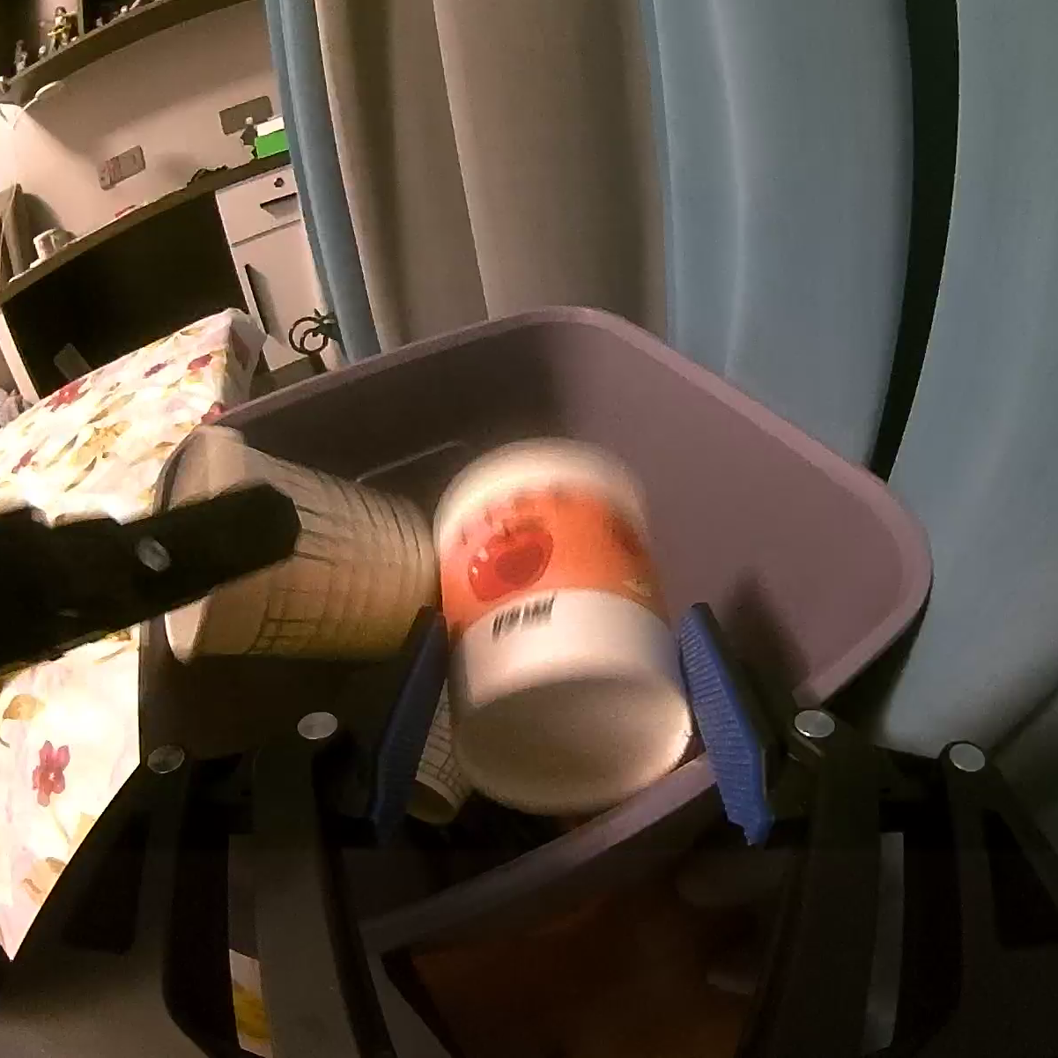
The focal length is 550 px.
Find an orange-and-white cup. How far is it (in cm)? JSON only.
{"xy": [558, 618], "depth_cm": 10.0}
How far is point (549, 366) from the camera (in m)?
0.291
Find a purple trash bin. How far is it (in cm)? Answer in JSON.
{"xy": [849, 495], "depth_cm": 16.3}
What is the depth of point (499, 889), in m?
0.084
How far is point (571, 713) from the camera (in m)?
0.097
